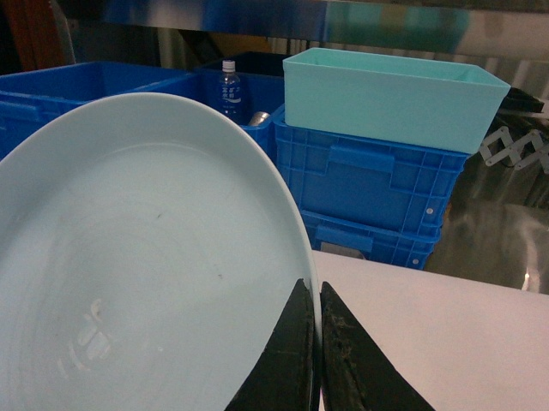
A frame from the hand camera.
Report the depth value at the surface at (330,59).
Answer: 27.2 inches
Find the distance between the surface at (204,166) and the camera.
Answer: 5.1 inches
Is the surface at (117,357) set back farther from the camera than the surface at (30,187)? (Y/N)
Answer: N
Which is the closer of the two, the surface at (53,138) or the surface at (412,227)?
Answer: the surface at (53,138)
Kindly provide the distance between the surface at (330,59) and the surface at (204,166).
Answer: 25.5 inches
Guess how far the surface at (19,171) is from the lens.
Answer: 5.6 inches
